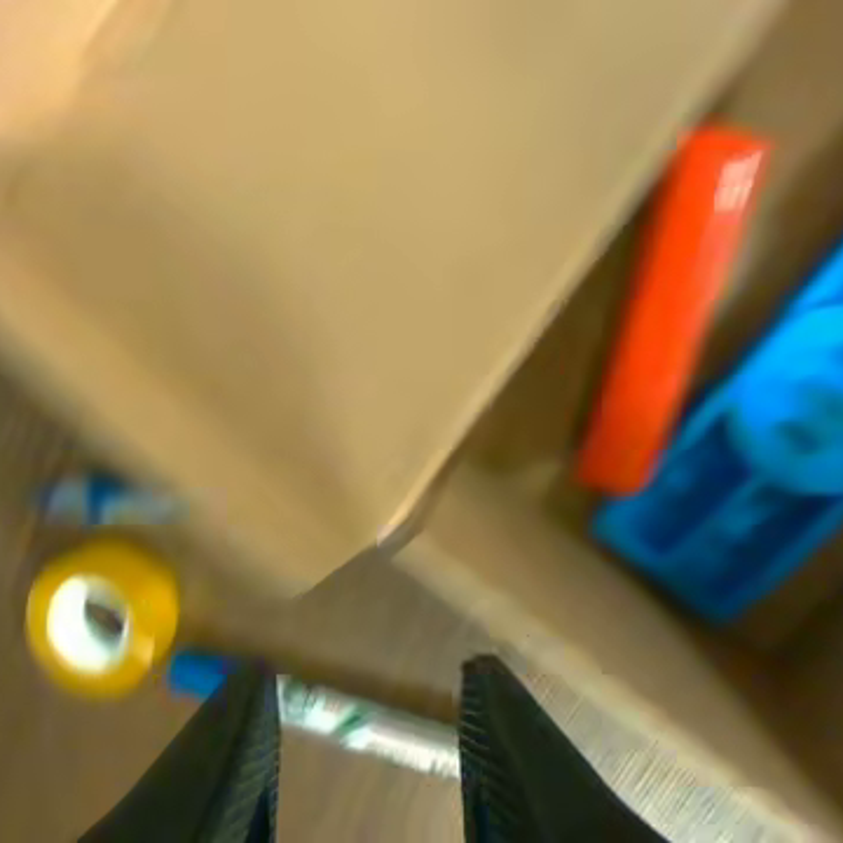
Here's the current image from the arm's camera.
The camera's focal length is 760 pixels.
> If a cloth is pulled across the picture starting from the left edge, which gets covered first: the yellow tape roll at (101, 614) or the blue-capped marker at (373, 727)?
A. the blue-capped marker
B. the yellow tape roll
B. the yellow tape roll
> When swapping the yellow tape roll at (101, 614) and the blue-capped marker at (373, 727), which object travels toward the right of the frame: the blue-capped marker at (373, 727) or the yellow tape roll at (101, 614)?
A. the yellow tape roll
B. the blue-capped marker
A. the yellow tape roll
